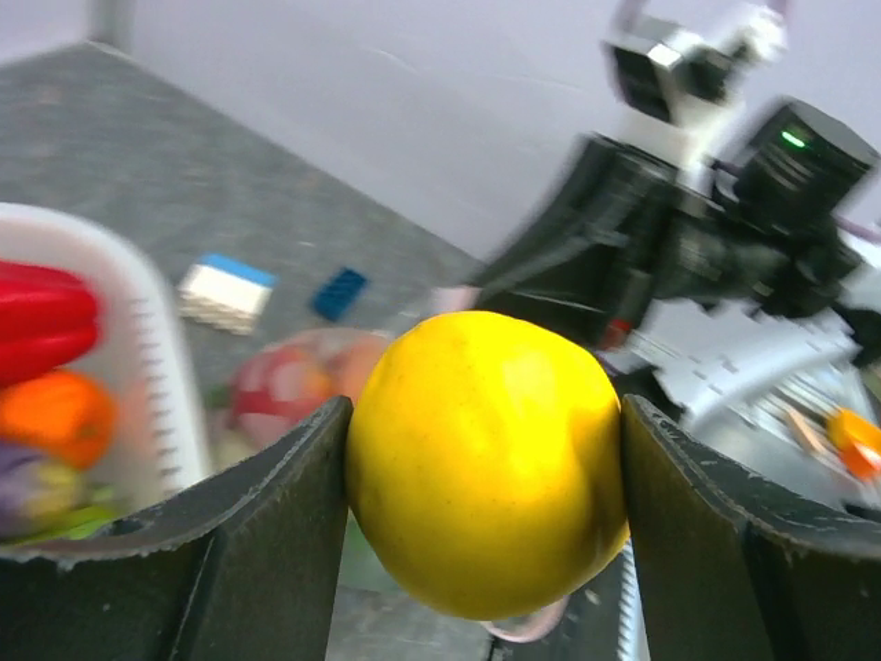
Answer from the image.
I need the width of the food at [483, 478]. (in cm) Don't use digits. six centimetres
